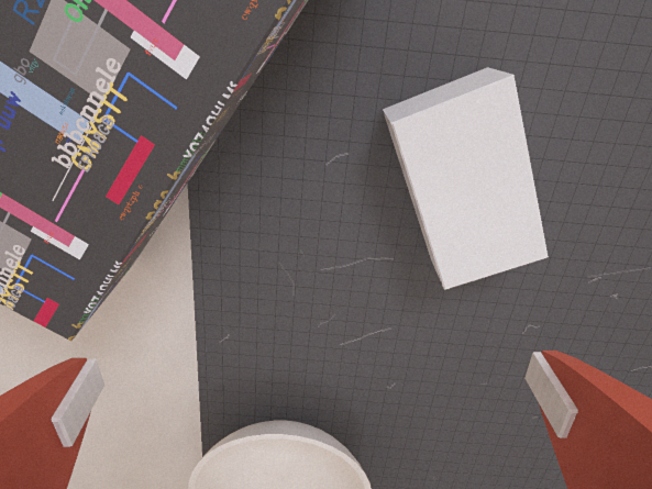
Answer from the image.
[request] Tell me the distance from the viewpoint to the block at (470, 176). [metres] Return JSON.
[reply] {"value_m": 0.148}
[request] So how far away from us is the bowl at (279, 474) in this picture in metres? Return JSON.
[reply] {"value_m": 0.248}
[request] Give the depth of the spot at pixel (385, 49) relative to the camera. [metres] Return JSON.
[reply] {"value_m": 0.155}
[request] In this image, which is closer: the spot at pixel (354, 225) or the spot at pixel (91, 292)? Return JSON.
[reply] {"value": "spot at pixel (91, 292)"}
[request] Taking 0.3m as the threshold, is the spot at pixel (523, 318) beyond it from the camera? Return JSON.
[reply] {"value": false}
